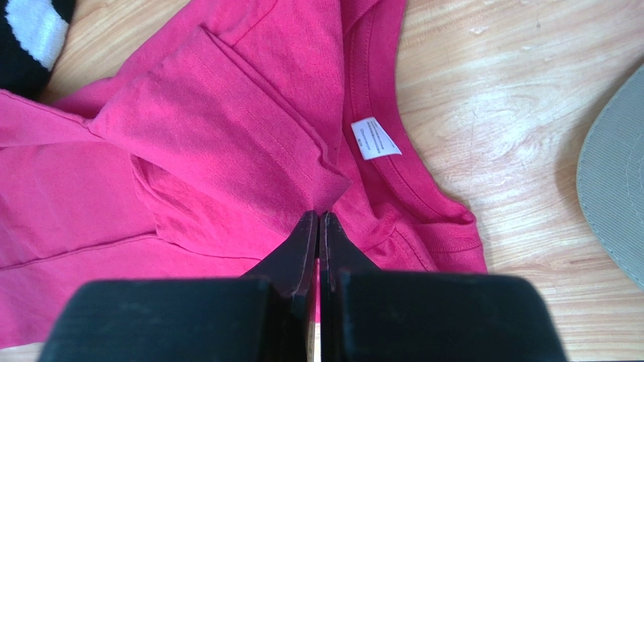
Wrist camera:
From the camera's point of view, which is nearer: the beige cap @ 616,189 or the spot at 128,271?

the beige cap @ 616,189

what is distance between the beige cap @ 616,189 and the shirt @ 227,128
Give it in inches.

8.6 in

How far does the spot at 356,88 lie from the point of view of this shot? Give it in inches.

8.0 in

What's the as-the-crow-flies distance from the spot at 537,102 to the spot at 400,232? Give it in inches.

4.2 in

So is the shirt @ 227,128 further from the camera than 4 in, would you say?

yes

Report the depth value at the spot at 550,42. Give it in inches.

6.6 in

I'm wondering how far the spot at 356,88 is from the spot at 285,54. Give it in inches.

1.9 in

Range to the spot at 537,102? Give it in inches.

7.0 in

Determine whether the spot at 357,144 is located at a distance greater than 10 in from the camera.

no

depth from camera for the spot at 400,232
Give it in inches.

8.0 in

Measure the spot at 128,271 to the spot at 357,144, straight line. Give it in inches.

11.2 in

